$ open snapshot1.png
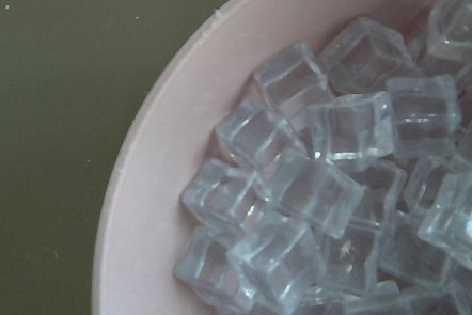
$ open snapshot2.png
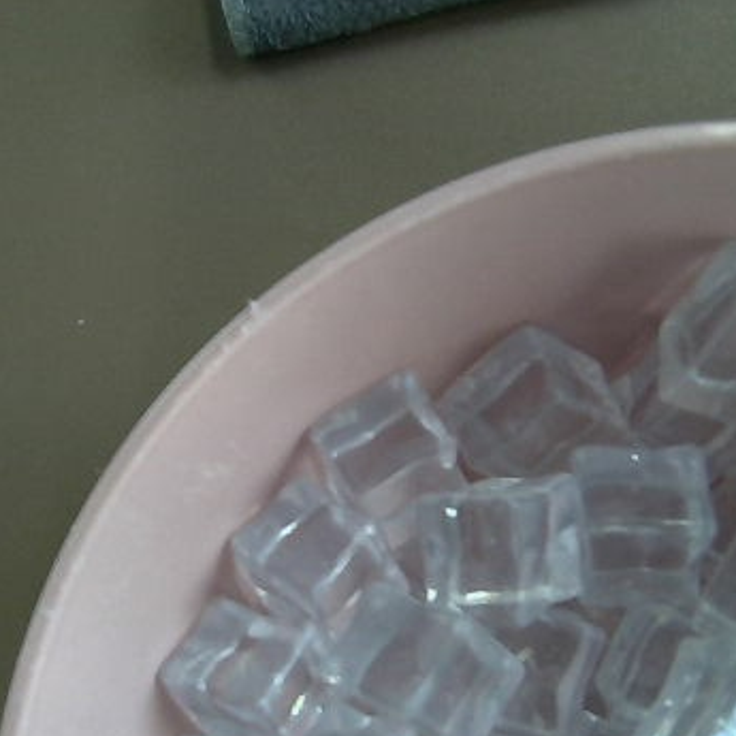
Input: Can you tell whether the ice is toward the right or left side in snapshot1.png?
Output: right
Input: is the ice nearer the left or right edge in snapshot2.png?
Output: right
